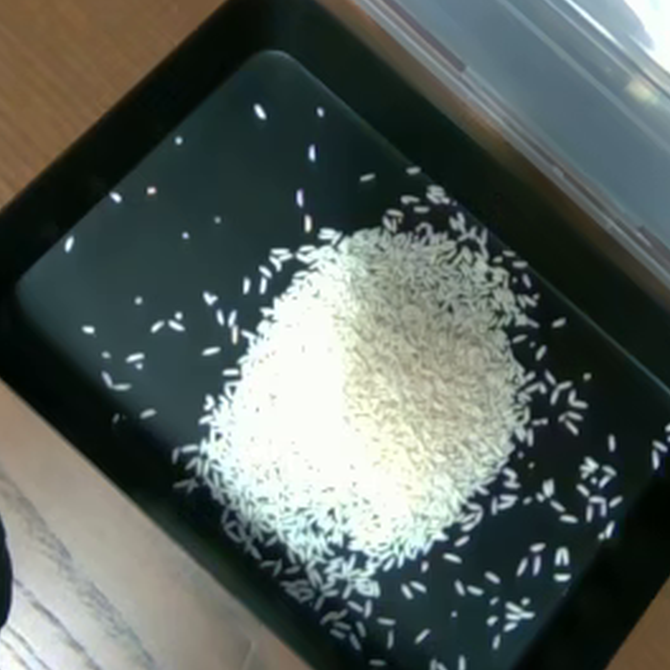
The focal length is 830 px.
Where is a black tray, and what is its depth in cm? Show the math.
Position in the image: (173, 244)
Edges: (91, 132), (636, 619)
Apparent size = sqrt((636 - 91)**2 + (619 - 132)**2) = 731 px
Physical size ~ 28.7 cm
Distance = focal length * physical size / apparent size = 830 * 28.7 / 731 = 32.6 cm
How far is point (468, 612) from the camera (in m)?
0.32
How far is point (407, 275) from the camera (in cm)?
35.0
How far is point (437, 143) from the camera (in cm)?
35.8
